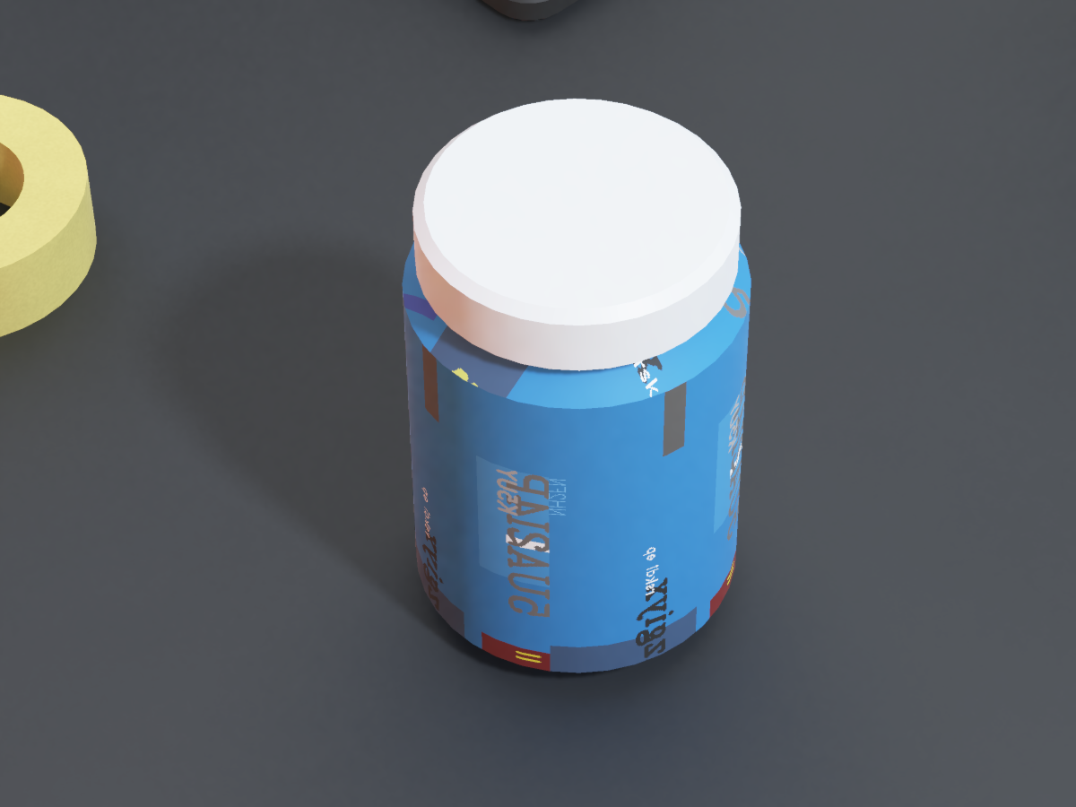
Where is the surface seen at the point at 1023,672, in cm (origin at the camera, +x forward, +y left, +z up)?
(62.9, -9.3, -5.1)

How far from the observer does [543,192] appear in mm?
578

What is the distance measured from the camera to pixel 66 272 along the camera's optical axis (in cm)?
69.6

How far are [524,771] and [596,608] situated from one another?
0.03 meters

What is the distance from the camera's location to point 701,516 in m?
0.60

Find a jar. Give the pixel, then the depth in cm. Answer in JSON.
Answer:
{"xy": [576, 383], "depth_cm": 56.9}

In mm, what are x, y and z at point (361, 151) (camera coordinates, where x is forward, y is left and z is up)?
(732, 39, 56)

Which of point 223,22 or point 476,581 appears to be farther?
point 223,22

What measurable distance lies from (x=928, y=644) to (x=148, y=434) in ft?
0.54

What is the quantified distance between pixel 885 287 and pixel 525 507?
141mm

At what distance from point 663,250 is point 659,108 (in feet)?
0.58

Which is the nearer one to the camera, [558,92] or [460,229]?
[460,229]

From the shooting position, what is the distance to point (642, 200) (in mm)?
576

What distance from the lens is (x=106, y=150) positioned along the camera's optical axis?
2.404 feet

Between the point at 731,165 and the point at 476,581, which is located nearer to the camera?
the point at 476,581

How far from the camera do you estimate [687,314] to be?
0.57 metres

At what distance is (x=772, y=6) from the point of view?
2.510 ft

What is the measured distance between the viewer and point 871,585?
64.5 cm
